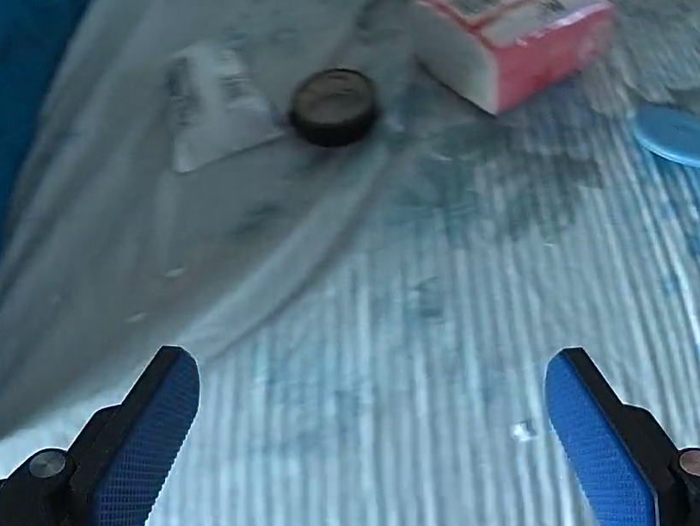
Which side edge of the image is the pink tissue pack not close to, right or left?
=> left
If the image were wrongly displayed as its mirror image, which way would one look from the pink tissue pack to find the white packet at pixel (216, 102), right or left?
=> right
